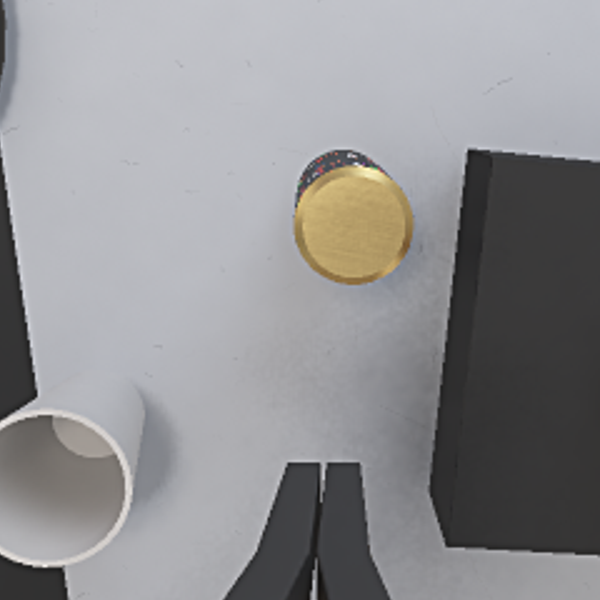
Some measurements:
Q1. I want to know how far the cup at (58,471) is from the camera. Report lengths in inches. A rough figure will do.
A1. 21

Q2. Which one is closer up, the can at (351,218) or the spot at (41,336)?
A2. can at (351,218)

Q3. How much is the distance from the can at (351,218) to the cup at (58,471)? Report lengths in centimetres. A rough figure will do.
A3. 25

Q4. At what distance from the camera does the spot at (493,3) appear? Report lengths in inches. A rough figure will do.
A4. 20

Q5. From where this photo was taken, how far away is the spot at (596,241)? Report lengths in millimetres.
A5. 459

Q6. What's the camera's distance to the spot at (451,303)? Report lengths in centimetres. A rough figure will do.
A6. 53

